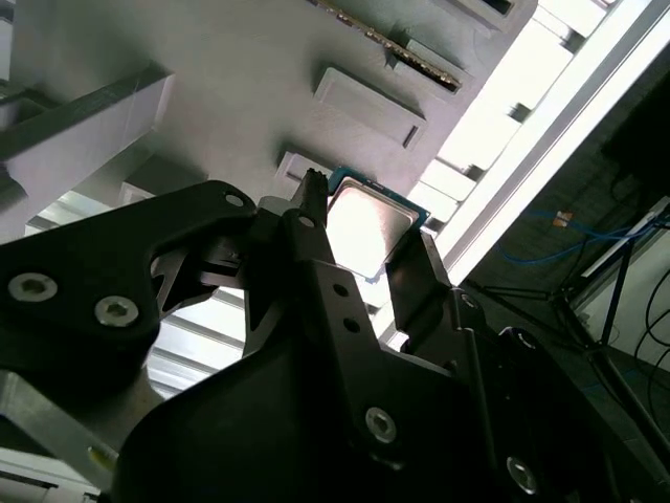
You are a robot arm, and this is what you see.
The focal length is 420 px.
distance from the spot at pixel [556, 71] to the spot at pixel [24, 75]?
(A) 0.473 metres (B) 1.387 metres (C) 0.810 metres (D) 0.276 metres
(D) 0.276 metres
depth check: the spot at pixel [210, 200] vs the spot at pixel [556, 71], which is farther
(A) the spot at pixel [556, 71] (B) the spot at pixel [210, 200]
(A) the spot at pixel [556, 71]
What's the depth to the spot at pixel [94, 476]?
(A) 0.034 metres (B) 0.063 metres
(B) 0.063 metres
